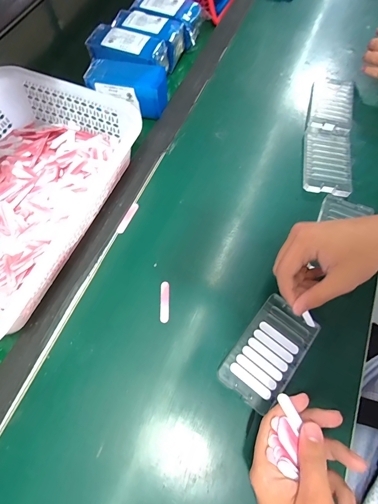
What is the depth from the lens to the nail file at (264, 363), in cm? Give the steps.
Edges: (242, 348), (281, 378)
Actual size parallel to the image plane ≈ 5.6 cm
Apparent size = √((281 - 242)² + (378 - 348)²) = 49 px
Focal length ≈ 280 px
Depth = focal length × actual size / apparent size = 280 × 5.6 / 49 = 32.0 cm
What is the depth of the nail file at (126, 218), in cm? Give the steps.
Edges: (137, 203), (118, 234)
Actual size parallel to the image plane ≈ 5.2 cm
Apparent size = √((137 - 118)² + (234 - 203)²) = 36 px
Depth = focal length × actual size / apparent size = 280 × 5.2 / 36 = 40.4 cm
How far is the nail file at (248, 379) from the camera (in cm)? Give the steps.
Edges: (230, 365), (270, 398)
Actual size parallel to the image plane ≈ 5.7 cm
Apparent size = √((270 - 230)² + (398 - 365)²) = 52 px
Depth = focal length × actual size / apparent size = 280 × 5.7 / 52 = 30.7 cm
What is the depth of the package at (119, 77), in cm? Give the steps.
Edges: (91, 61), (167, 103)
Actual size parallel to the image plane ≈ 14.5 cm
Apparent size = √((167 - 91)² + (103 - 61)²) = 87 px
Depth = focal length × actual size / apparent size = 280 × 14.5 / 87 = 46.7 cm
